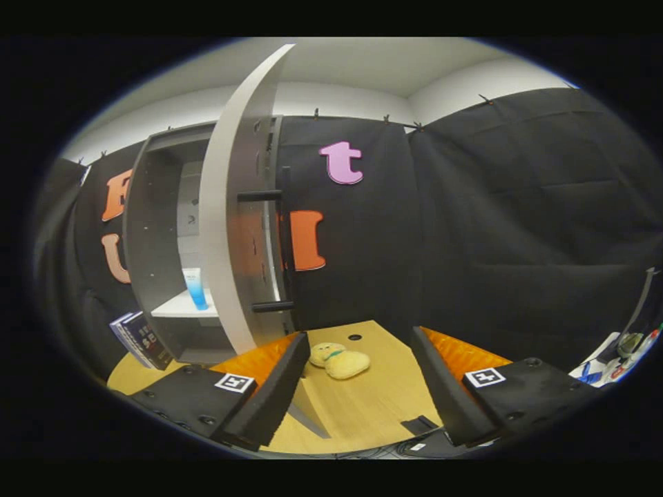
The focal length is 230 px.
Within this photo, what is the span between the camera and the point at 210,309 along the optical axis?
0.510 meters

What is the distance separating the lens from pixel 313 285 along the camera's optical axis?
3.445 feet

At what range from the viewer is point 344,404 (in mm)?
457

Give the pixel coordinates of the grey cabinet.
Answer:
(152, 228)

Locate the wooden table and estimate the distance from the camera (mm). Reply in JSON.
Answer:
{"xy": [367, 415], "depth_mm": 407}

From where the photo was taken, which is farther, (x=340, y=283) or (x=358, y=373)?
(x=340, y=283)

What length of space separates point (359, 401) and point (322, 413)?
109 mm

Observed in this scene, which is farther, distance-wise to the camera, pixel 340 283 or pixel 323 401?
pixel 340 283

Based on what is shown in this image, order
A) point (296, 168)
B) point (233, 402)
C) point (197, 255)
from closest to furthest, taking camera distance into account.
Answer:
point (233, 402) < point (197, 255) < point (296, 168)

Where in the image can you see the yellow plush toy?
[341, 361]

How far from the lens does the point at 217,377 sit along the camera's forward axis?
0.236 ft

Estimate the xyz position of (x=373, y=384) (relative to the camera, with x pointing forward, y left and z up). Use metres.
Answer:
(0.534, -0.111, -0.449)

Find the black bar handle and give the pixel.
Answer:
(283, 248)

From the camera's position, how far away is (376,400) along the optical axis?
465mm

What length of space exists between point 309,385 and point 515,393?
649 mm

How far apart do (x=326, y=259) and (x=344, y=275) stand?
124 mm

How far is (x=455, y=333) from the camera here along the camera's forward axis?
1.006m

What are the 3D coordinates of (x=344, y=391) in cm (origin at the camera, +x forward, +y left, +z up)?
(51.2, -2.3, -45.5)

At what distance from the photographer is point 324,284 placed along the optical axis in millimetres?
1062

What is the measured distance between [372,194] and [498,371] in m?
1.113

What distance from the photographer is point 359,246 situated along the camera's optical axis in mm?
1093

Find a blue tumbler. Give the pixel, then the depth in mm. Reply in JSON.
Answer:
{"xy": [195, 289], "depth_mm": 468}
